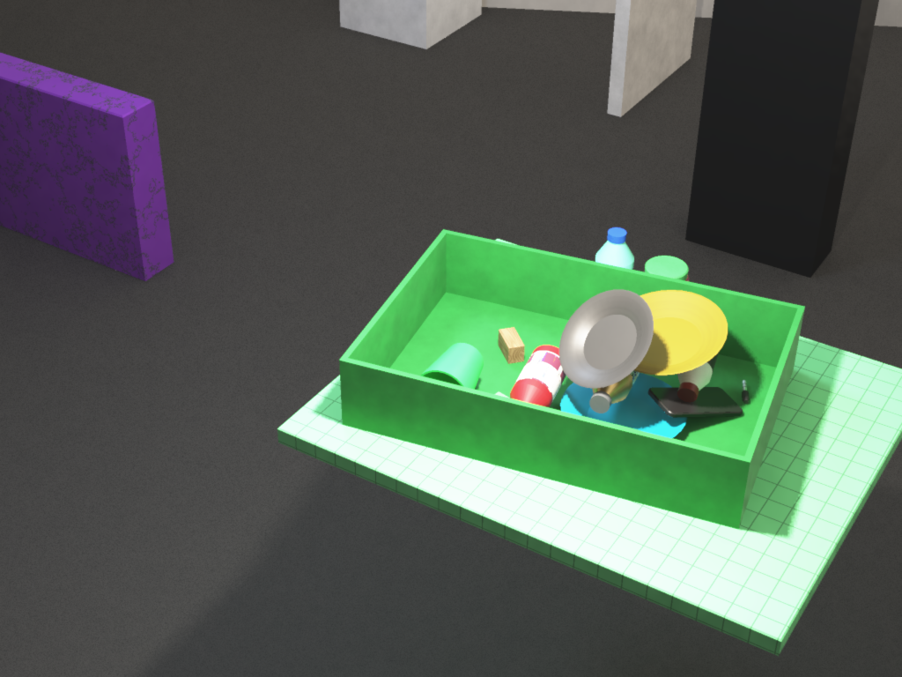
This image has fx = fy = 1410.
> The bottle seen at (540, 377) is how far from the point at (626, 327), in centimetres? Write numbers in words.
fifteen centimetres
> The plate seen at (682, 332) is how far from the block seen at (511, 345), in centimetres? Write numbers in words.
twenty-seven centimetres
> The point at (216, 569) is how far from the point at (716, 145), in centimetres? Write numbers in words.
one hundred seventy-eight centimetres
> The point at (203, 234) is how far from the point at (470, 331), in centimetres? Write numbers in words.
one hundred eighty-six centimetres
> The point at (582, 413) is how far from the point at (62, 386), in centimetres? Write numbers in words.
one hundred seventy-one centimetres
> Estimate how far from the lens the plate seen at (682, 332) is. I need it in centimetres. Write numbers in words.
two hundred thirteen centimetres
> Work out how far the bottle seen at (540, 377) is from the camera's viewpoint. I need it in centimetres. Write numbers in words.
two hundred six centimetres
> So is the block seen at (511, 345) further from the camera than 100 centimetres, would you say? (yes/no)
yes
